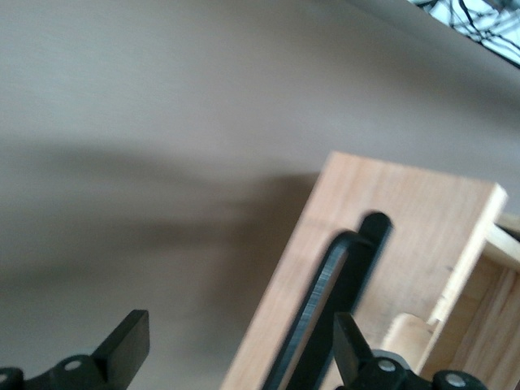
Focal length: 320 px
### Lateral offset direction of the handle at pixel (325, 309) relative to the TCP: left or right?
right

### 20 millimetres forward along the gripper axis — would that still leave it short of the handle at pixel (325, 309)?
yes

